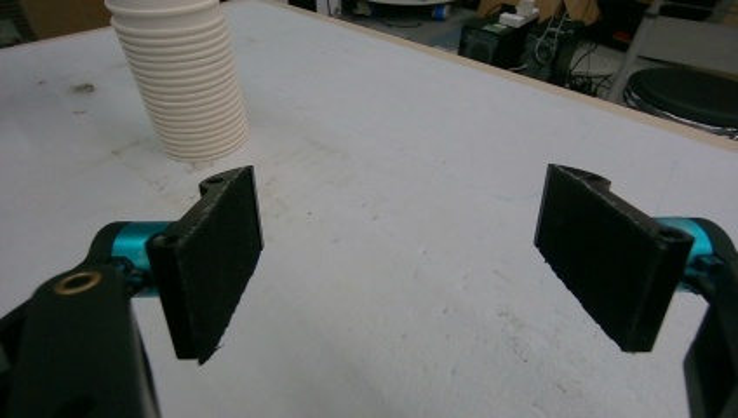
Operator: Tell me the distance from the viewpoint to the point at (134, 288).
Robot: 8 cm
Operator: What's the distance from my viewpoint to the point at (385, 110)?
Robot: 37 cm
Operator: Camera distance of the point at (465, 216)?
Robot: 26 cm
